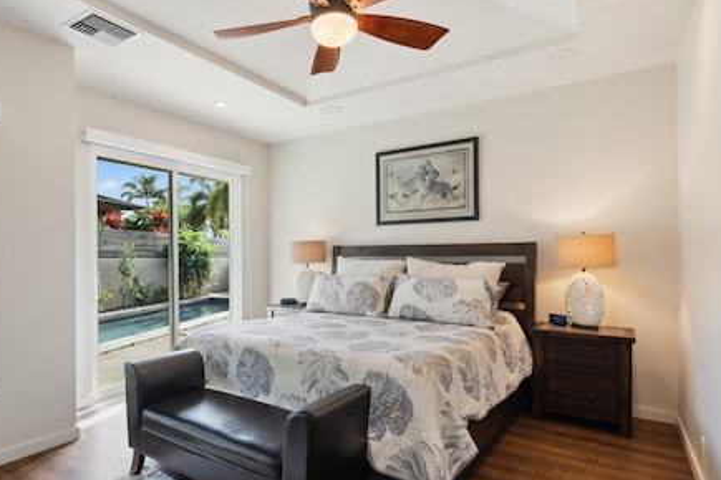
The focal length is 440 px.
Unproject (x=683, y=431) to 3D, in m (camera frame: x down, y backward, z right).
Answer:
(1.28, -3.03, 2.12)

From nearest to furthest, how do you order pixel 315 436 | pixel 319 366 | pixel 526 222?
1. pixel 315 436
2. pixel 319 366
3. pixel 526 222

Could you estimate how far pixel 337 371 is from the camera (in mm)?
2138

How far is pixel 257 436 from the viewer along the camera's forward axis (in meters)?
1.82

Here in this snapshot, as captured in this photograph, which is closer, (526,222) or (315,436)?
(315,436)

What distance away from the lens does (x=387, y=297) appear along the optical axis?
3.71 m

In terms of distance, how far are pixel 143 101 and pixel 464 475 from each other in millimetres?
3874

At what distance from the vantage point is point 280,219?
5325mm

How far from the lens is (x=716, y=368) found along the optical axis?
205cm

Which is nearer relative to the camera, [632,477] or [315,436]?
[315,436]

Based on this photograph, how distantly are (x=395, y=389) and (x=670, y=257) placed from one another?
103 inches

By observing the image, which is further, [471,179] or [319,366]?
[471,179]

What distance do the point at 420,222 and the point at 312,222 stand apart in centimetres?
134

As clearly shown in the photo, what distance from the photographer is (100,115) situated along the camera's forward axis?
3580 mm

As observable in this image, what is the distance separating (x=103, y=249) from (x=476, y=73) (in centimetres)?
343

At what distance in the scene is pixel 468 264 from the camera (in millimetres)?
3961

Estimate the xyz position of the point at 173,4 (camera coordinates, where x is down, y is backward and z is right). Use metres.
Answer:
(-1.37, -2.54, -1.11)

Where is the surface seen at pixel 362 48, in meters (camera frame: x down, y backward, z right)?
(-1.39, -3.30, -0.01)

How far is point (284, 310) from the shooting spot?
4.30 metres

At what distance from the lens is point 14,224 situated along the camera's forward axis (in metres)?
2.51

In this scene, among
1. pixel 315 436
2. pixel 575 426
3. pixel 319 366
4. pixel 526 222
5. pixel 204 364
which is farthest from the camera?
pixel 526 222

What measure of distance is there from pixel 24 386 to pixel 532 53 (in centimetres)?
404

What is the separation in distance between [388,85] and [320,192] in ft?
5.31
